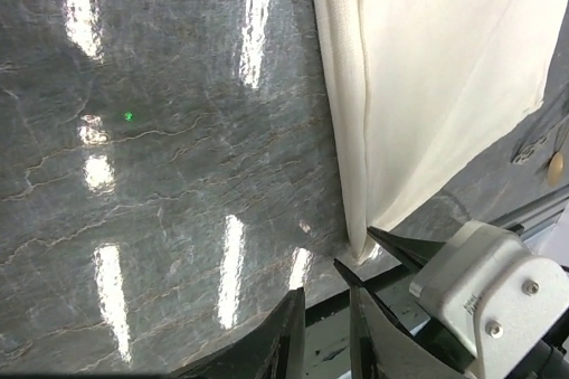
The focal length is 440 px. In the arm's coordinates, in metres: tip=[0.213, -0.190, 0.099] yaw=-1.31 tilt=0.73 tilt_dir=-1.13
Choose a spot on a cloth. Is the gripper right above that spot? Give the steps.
Cloth: at (437, 57)
Spot straight below the gripper: (191, 176)
Error right in the picture ≈ 0.169 m
Error up in the picture ≈ 0.013 m
Picture right, in the arm's axes = (cos(yaw), sin(yaw)) = (cos(-1.31), sin(-1.31)) = (0.258, -0.966)
Picture up, in the arm's axes = (-sin(yaw), cos(yaw)) = (0.966, 0.258)
Move = error right × picture right + error up × picture up = 0.169 × (0.258, -0.966) + 0.013 × (0.966, 0.258) = (0.056, -0.160) m
New position = tip + move = (0.213, -0.190) + (0.056, -0.160) = (0.269, -0.350) m
Length of the move = √(0.056² + (-0.160)²) = 0.170 m
Lined up (within 0.02 m)? 0.170 ≥ 0.02, so no
